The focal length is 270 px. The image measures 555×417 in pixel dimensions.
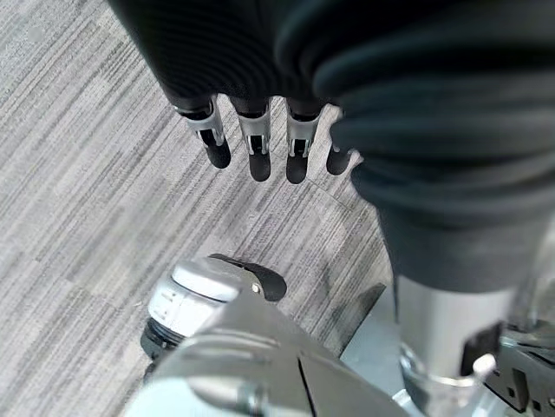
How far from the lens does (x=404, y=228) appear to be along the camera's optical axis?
0.064 metres

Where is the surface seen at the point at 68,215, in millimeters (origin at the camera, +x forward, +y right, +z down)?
(494, -390, -17)

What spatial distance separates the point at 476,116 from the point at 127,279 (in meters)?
0.576

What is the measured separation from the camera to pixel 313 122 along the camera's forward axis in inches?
4.90

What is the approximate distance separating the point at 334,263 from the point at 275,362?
1.441ft

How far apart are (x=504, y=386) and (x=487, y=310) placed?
286 millimetres

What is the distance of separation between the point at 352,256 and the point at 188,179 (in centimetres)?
37.3

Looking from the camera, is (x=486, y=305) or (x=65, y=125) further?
(x=65, y=125)

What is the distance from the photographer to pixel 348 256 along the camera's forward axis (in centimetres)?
57.9

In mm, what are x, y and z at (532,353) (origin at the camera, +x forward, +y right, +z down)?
(226, 210, 108)

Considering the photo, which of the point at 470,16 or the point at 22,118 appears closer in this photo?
the point at 470,16

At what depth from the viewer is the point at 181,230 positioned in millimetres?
527

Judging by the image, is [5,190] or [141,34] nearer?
[141,34]

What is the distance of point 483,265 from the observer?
0.199 ft

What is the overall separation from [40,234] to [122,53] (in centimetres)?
37.3

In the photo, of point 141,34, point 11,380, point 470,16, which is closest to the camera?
point 470,16

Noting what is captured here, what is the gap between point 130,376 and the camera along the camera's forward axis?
1.650 feet

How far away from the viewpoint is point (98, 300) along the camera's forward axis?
496 mm

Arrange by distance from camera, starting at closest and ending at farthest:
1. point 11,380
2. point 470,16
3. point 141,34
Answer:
point 470,16, point 141,34, point 11,380

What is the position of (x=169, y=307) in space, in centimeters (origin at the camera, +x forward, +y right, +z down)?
(23.9, -10.0, 7.3)

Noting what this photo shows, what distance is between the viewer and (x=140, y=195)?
0.518m

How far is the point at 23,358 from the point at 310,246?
55.6 centimetres

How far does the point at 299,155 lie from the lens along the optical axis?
0.476 feet
